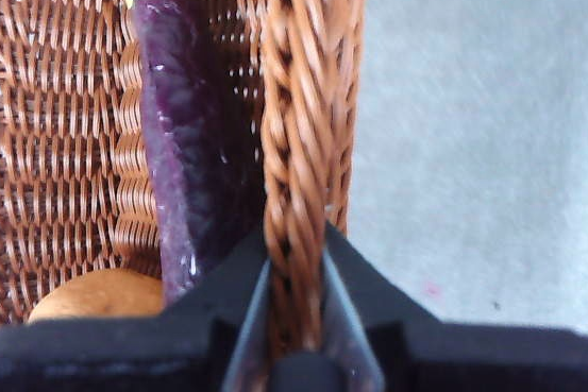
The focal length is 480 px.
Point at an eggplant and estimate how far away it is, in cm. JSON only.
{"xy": [203, 171], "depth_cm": 16.2}
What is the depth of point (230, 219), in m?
0.161
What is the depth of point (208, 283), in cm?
9.2
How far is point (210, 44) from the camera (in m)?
0.185
